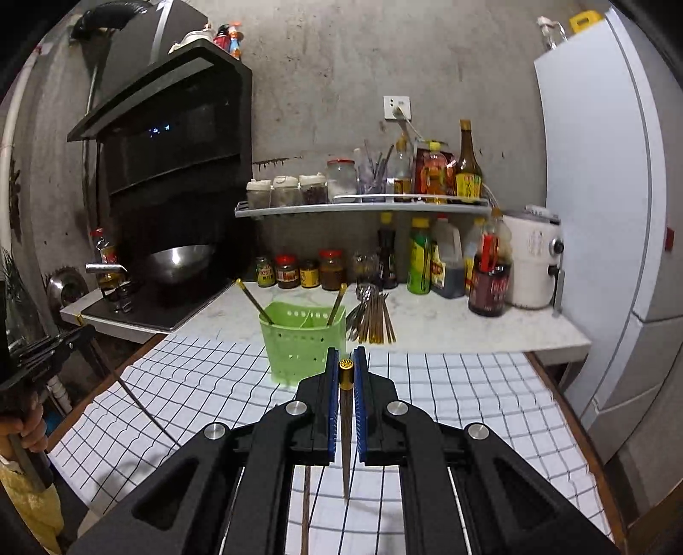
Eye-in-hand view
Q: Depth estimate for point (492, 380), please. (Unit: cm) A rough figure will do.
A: Roughly 43 cm from the viewpoint.
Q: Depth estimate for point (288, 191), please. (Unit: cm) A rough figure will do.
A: The depth is 78 cm.
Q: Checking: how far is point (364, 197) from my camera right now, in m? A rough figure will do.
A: Looks like 0.74 m.
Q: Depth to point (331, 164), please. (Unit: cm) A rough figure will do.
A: Roughly 73 cm.
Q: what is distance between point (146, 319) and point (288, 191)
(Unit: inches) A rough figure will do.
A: Close to 25 in.
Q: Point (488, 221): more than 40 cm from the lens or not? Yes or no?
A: Yes
